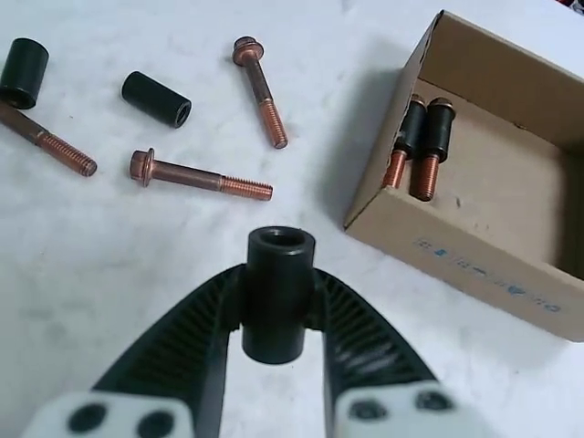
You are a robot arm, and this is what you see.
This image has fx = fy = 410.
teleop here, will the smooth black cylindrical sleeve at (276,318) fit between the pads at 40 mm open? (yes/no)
yes

